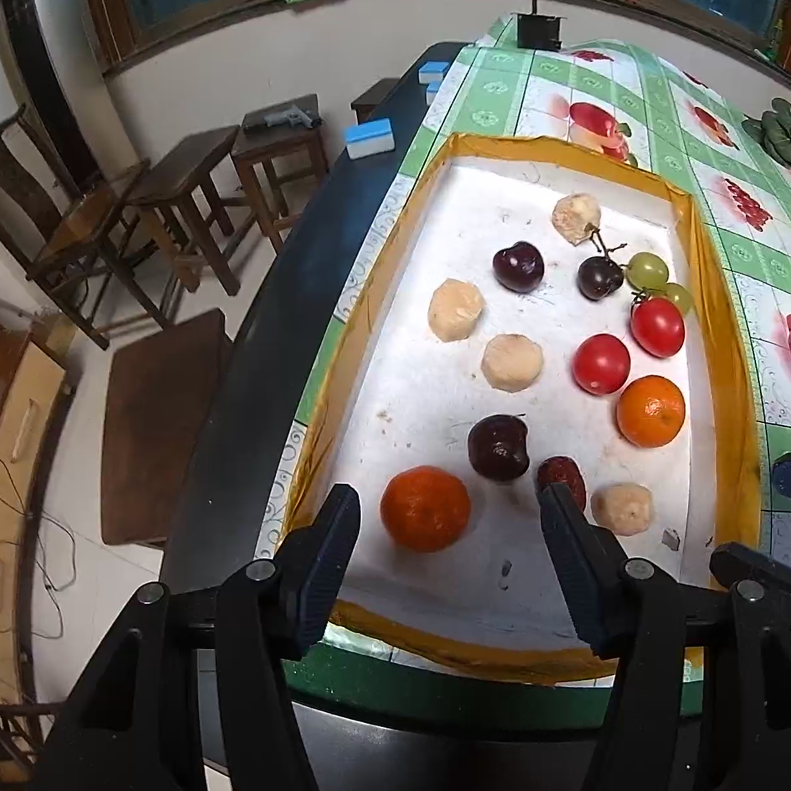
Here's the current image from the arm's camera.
Q: Do you think the pale fruit chunk located at (x=456, y=304) is narrow enough for the gripper fingers if they open to 6 centimeters?
A: yes
Q: Which way must the beige peeled chunk located at (x=622, y=508) move to reach the pale fruit chunk located at (x=456, y=304), left or right?
A: left
Q: Which way, up or down in the image, would the beige peeled chunk located at (x=622, y=508) have to slide to end up at the pale fruit chunk located at (x=456, y=304)?
A: up
